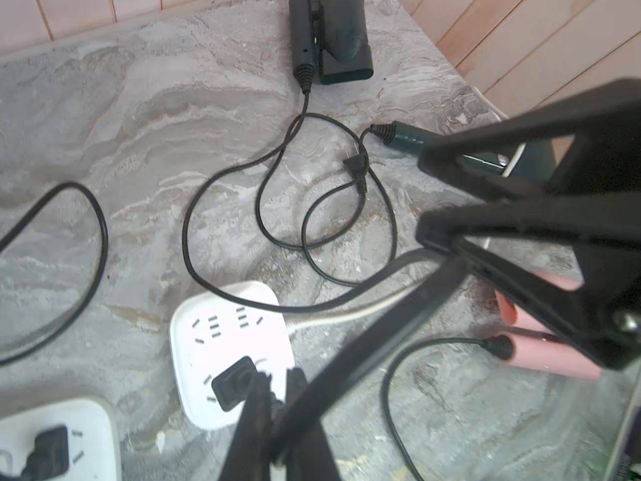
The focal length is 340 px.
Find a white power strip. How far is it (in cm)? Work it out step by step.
Location: (222, 331)
Opposite edges: (175, 369), (289, 342)
Size in the image = sqrt((289 - 175)**2 + (369 - 342)**2) = 117 px
True size ~ 9.5 cm
Depth = focal length * true size / size in the image = 340 * 9.5 / 117 = 27.6 cm
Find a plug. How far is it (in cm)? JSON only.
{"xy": [46, 464], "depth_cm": 20.5}
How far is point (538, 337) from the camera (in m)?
0.377
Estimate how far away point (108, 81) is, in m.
0.370
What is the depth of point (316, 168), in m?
0.405
